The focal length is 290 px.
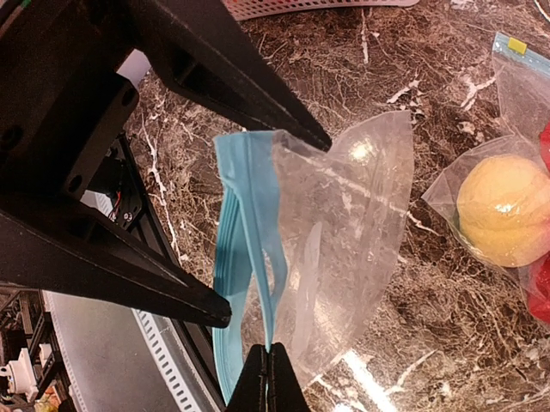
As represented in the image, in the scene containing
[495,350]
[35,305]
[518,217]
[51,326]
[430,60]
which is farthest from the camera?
[35,305]

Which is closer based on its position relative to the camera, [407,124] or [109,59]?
[109,59]

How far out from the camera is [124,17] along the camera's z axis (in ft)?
0.22

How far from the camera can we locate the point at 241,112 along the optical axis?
3.60 inches

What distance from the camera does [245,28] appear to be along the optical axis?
1.233ft

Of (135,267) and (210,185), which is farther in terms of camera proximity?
(210,185)

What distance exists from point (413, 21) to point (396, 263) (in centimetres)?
25.4

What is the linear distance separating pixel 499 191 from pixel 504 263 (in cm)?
4.8

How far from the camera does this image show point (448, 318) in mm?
196

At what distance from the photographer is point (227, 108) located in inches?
3.72

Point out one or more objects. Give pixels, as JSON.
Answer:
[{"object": "blue zipper strip", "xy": [245, 197]}]

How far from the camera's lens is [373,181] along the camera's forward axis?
246mm

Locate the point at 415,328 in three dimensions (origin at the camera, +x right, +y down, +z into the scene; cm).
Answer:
(12.2, 10.1, 20.8)

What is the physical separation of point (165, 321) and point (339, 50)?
0.39 metres

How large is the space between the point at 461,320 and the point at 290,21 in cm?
38.7

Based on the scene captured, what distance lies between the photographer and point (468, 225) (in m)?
0.16

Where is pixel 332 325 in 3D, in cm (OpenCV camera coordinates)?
(5.8, 10.7, 24.5)

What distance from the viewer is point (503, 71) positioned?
19.4 centimetres
